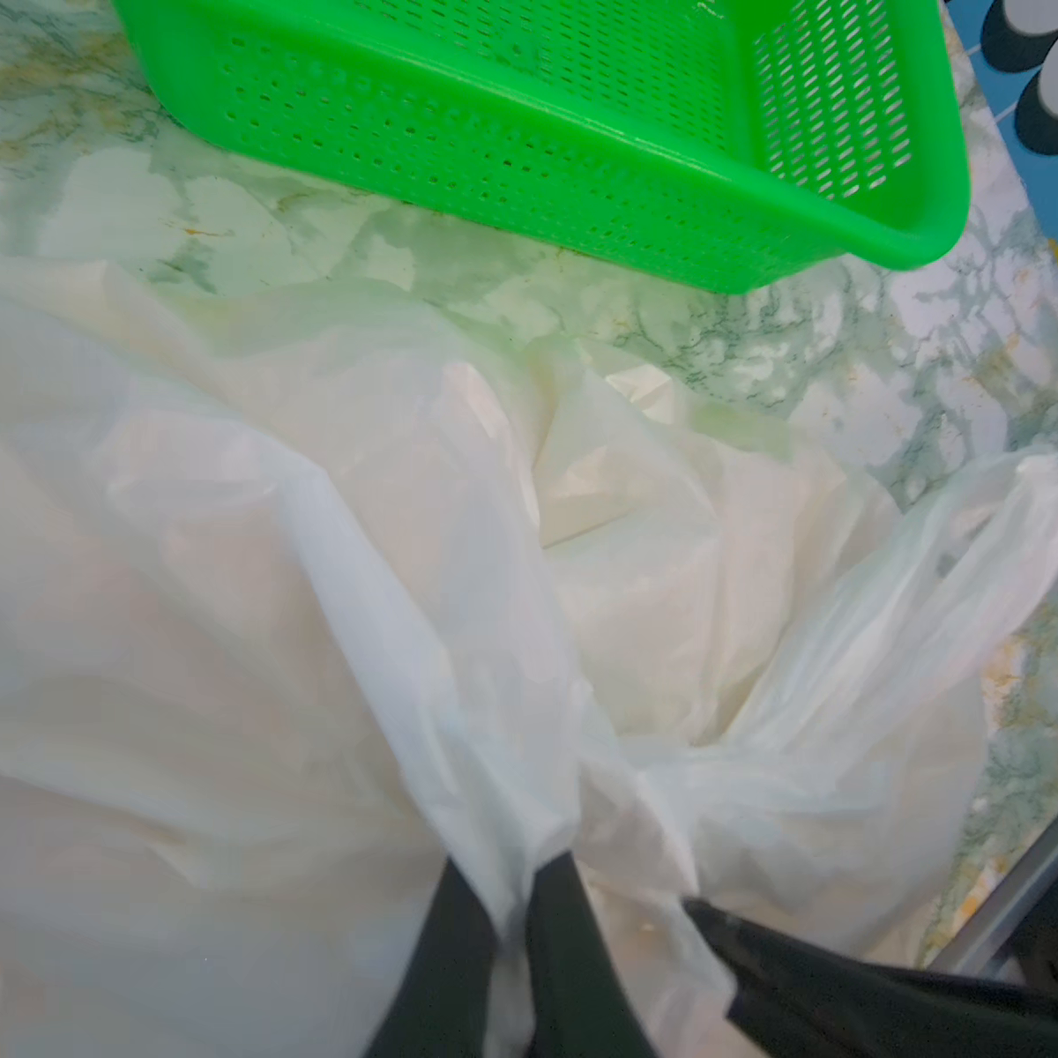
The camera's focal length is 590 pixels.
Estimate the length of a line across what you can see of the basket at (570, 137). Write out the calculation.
Actual span ≈ 31.8 cm
Edge pixels: (222, 146), (963, 146)
Span in pixels = 963 − 222 = 741 px
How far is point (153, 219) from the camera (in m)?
0.215
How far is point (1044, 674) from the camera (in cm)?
37.9
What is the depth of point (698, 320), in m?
0.318
